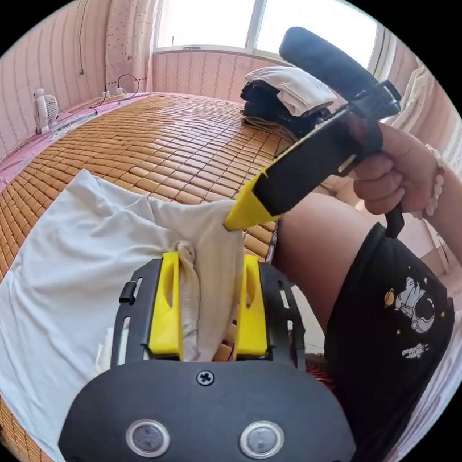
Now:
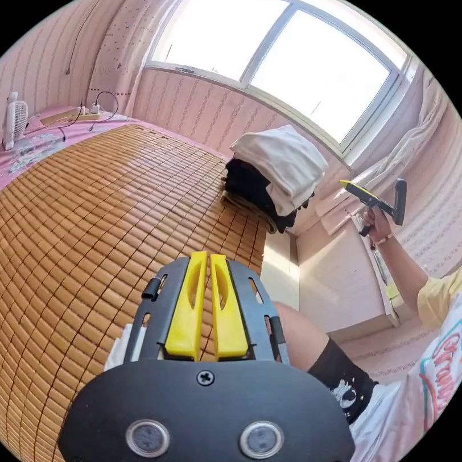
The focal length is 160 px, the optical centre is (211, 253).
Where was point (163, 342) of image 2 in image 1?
on the gripper
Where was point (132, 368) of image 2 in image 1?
on the gripper
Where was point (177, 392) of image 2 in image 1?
on the gripper
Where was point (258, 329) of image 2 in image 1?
moved
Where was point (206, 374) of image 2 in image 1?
on the gripper
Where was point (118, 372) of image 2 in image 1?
on the gripper
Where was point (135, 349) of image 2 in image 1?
on the gripper
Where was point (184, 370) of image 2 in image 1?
on the gripper
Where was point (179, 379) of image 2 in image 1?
on the gripper
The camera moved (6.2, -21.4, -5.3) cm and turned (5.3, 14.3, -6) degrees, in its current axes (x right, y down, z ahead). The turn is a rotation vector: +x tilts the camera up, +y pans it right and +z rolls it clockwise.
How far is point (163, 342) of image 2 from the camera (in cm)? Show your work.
Match in image 1: it moves with the camera, so can't triangulate
Depth by eye ≈ 6.1 cm
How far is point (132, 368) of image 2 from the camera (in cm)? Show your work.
Match in image 1: it moves with the camera, so can't triangulate
Depth by eye ≈ 4.5 cm
